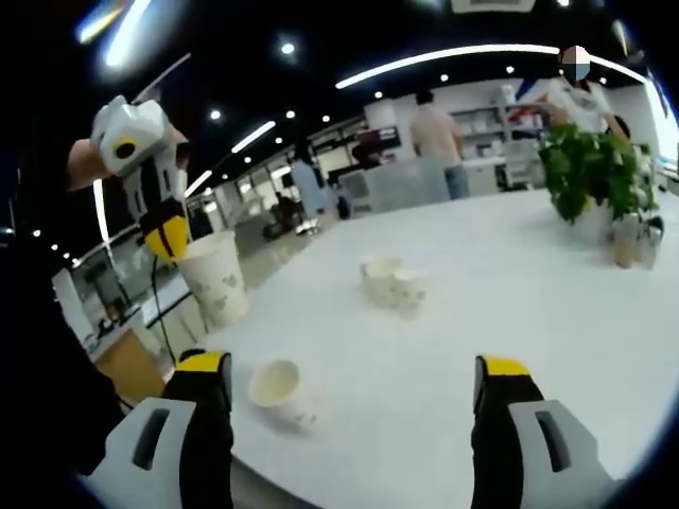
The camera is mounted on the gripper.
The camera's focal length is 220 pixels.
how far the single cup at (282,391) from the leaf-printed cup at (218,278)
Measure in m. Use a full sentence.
The direct distance between the single cup at (282,391) and the leaf-printed cup at (218,278) works out to 0.15 meters.

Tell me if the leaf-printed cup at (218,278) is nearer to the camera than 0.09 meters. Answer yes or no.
no

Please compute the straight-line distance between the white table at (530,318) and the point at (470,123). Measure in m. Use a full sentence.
The straight-line distance between the white table at (530,318) and the point at (470,123) is 4.98 meters.

